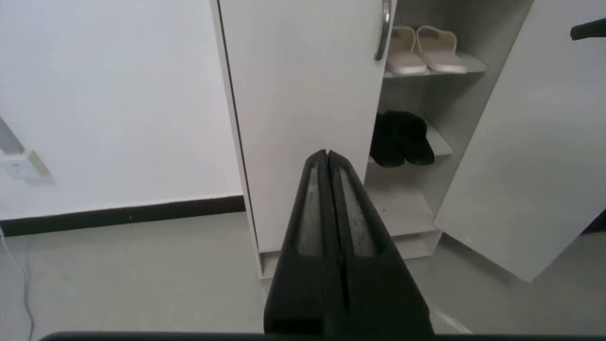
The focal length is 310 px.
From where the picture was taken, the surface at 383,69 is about 50.3 cm away.
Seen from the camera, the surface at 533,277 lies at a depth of 73.1 cm.
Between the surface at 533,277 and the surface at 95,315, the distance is 114.3 cm.
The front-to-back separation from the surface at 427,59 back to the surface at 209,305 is 27.1 cm.
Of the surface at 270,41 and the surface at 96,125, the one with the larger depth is the surface at 96,125.
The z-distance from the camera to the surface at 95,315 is 84.6 cm.
